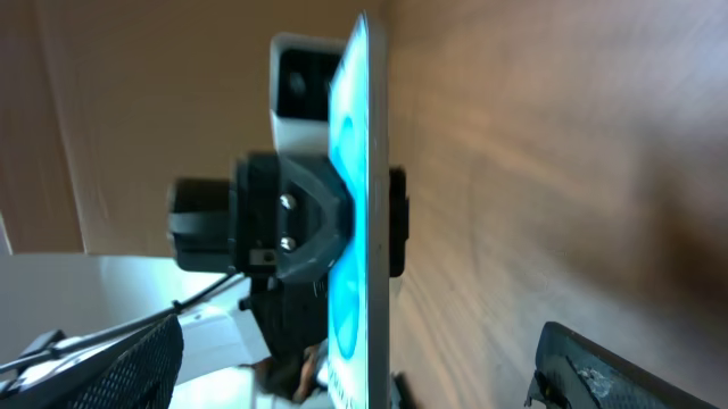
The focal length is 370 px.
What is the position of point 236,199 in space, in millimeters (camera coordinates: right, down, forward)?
(-67, -2, 198)

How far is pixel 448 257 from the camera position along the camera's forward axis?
0.422 m

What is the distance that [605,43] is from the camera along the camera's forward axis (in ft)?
0.771

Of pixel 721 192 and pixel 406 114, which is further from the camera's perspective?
pixel 406 114

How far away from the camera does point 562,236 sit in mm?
264

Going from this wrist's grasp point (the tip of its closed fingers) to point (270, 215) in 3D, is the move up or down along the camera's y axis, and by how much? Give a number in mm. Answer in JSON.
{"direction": "up", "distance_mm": 28}

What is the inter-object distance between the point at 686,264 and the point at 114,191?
34.04 inches

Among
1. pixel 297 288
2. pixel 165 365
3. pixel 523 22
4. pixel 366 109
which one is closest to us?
pixel 165 365

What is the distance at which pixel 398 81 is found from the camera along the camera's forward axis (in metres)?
0.601

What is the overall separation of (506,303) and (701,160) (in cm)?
18.1

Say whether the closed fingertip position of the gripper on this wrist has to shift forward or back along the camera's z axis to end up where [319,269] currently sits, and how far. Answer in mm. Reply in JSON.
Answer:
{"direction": "forward", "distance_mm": 65}

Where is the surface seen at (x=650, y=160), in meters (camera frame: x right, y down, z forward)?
(0.163, -0.024, 0.205)

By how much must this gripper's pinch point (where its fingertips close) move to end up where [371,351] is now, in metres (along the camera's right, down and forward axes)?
(0.003, 0.008, 0.011)

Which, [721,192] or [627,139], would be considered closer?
[721,192]

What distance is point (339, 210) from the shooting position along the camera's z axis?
126 millimetres

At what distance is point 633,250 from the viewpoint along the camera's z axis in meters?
0.212

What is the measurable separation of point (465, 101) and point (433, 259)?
0.624 feet

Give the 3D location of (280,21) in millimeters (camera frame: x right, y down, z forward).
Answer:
(-151, -343, 690)

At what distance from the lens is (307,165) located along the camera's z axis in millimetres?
157

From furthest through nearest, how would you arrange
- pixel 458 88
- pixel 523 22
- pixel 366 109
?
pixel 458 88 → pixel 523 22 → pixel 366 109

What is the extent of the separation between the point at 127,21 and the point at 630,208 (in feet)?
2.612

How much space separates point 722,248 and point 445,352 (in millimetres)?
299

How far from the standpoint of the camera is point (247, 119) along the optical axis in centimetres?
73.2

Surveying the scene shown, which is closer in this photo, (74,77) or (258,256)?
(258,256)

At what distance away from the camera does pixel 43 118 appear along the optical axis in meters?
0.680

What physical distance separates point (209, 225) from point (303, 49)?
0.136 m

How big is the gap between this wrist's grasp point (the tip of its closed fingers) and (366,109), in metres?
0.064
